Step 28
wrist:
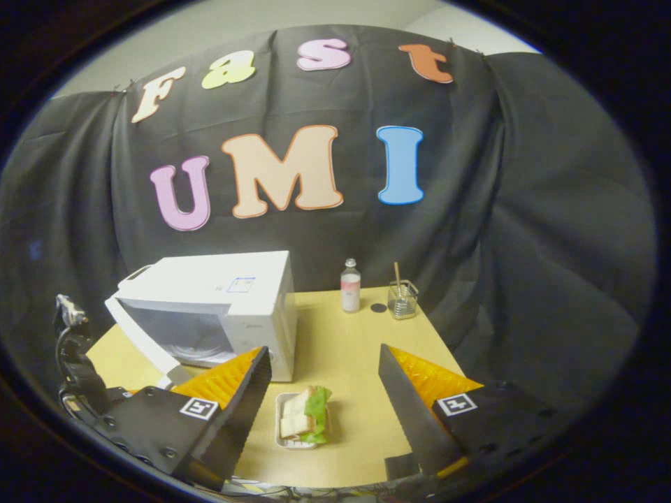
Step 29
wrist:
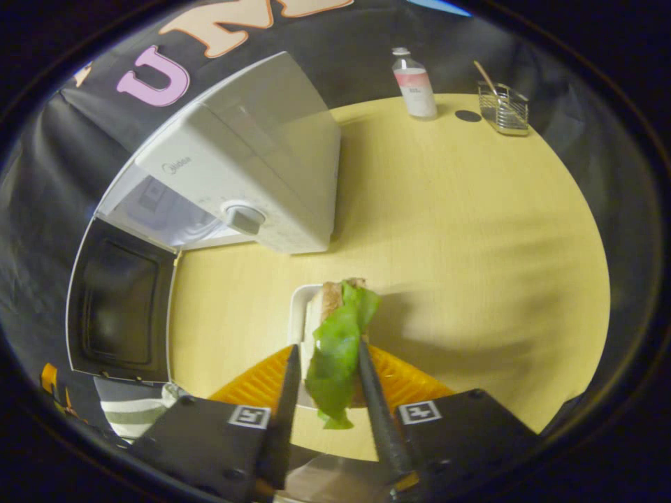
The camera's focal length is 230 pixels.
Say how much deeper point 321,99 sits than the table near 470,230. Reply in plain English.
Close to 7.3cm.
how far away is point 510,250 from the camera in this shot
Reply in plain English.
About 19.9cm.
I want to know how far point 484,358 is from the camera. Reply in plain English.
Close to 16.7cm.
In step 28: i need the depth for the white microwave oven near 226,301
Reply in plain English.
Looks like 36.0cm.
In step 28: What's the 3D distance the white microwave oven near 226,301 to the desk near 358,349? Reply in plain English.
Around 35.5cm.
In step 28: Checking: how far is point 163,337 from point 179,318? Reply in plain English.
Approximately 10.2cm.
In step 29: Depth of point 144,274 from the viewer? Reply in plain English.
Roughly 34.4cm from the viewpoint.
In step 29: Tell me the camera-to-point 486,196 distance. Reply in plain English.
Around 23.5cm.
